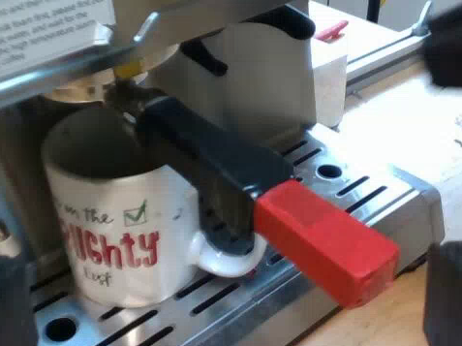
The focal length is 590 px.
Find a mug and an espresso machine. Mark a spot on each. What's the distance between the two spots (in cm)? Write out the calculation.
Mug: at (137, 244), depth ≈ 30.6 cm
Espresso machine: at (27, 11), depth ≈ 18.7 cm
Difference across the image ≈ 9.3 cm
Depth difference = 30.6 - 18.7 = 11.9 cm
Total distance = sqrt(difference across the image^2 + depth difference^2) = sqrt(9.3^2 + 11.9^2) = 15.1 cm
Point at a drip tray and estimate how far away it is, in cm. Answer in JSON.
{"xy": [221, 327], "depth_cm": 33.0}
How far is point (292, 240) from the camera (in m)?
0.190
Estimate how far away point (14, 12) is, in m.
0.185
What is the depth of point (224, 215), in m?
0.215
